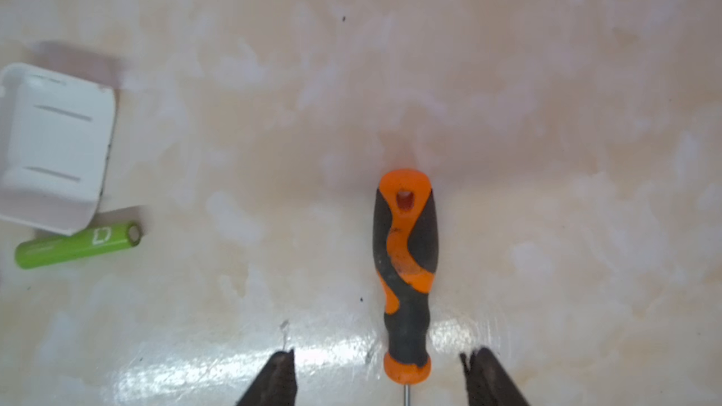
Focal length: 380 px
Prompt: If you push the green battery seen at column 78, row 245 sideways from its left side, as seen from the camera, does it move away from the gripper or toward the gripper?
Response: toward the gripper

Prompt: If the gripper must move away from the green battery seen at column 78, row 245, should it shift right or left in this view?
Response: right

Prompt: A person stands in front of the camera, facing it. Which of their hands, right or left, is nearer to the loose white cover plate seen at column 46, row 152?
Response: right

